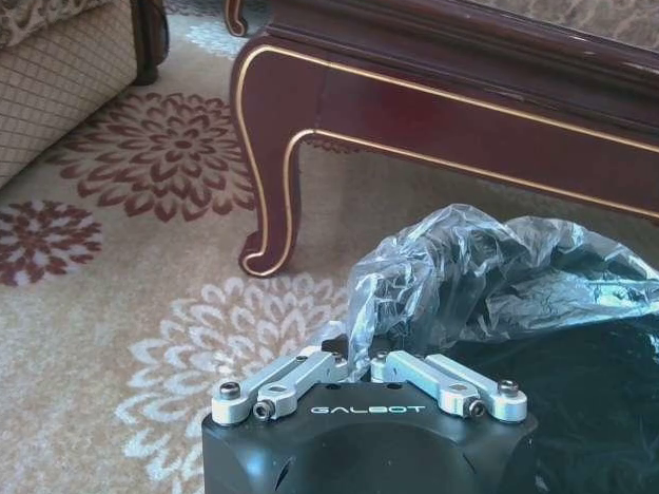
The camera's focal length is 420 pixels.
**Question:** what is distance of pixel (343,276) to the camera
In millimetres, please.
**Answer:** 808 millimetres.

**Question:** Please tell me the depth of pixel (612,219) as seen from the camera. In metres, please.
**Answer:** 1.216 metres.

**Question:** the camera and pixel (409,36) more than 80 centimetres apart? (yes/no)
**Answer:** No.

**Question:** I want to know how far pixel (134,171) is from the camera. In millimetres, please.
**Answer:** 905 millimetres.

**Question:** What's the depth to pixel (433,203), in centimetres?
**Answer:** 107.3 centimetres.

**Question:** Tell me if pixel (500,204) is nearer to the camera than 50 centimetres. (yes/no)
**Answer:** No.

